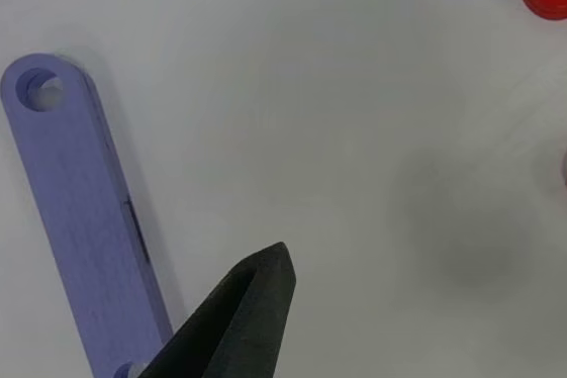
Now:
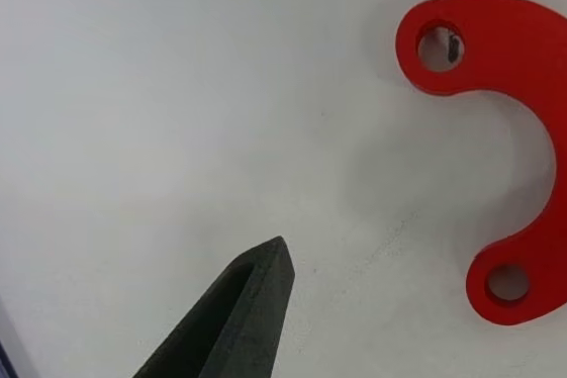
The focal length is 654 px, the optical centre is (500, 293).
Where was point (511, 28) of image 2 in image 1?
out of view
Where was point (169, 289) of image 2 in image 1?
[298, 175]
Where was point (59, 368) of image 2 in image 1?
[186, 245]
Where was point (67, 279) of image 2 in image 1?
[207, 162]
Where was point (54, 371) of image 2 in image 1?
[181, 248]
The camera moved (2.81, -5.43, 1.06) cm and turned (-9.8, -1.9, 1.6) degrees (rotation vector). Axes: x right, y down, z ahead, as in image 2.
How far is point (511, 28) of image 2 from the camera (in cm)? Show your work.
Same point in image 1: out of view, so can't triangulate
Depth ≈ 13.0 cm
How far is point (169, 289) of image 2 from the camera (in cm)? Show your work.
Same point in image 1: (298, 175)
Lens distortion: small
Corrected for the turn = (298, 175) rotated by (9.8, 1.9, -1.6) degrees = (308, 62)
Disparity in y = 62 - 289 = -227 px
Pixels from centre = 62 - 293 = -231 px
Depth = (focal length · move down - pixels from centre · move ahead) / disparity = (654 · (-5.43) - (-231) · 1.06) / (-227) = (-3551.22 - (-244.86)) / (-227) = -3306.36 / (-227) = 14.6 cm
